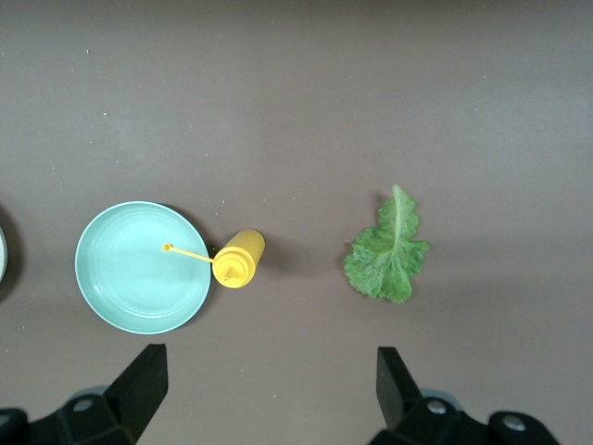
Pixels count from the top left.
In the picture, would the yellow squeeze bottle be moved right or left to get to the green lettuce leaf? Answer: right
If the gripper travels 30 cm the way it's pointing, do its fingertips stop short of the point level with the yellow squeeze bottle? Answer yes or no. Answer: No.
